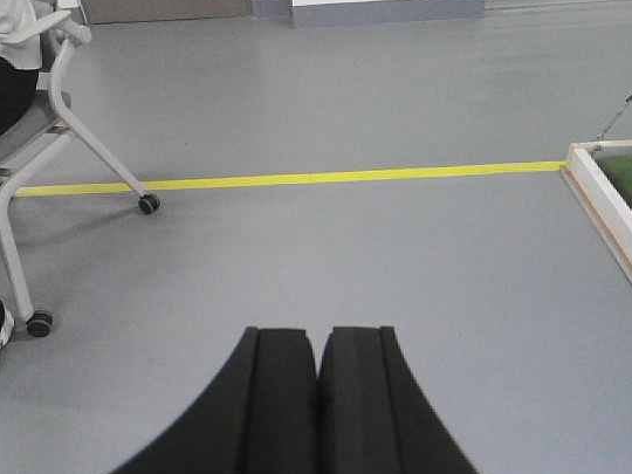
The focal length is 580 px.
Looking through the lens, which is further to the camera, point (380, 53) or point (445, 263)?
point (380, 53)

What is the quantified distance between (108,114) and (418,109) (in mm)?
1223

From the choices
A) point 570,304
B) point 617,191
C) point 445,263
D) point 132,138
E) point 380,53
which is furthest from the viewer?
point 380,53

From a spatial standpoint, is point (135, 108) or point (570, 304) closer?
point (570, 304)

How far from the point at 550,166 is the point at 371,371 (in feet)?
6.00

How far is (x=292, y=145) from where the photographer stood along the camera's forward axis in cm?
200.8

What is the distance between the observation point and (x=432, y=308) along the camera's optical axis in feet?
4.40

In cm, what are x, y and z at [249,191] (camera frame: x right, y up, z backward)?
(-20.5, 14.2, -179.5)

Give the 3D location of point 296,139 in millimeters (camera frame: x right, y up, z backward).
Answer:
(-68, 345, -2045)

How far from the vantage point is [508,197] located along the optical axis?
5.475ft

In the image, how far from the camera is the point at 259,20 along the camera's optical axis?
3.14m

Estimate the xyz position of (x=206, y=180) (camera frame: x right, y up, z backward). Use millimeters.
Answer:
(-352, 181, -1866)

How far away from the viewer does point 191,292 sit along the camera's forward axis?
56.99 inches

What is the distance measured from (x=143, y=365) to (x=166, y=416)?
154 mm

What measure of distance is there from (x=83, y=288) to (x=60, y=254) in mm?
180

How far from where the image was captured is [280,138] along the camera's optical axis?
6.737 ft

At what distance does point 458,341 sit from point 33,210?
132.0 centimetres

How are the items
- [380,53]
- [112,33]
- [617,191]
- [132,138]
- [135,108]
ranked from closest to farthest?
[617,191] → [132,138] → [135,108] → [380,53] → [112,33]

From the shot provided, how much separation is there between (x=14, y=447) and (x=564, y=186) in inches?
59.50

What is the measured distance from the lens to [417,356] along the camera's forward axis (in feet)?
4.05

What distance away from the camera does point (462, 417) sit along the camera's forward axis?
1.11m

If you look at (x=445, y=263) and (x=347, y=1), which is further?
(x=347, y=1)

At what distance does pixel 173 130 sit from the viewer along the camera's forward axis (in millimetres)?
2165
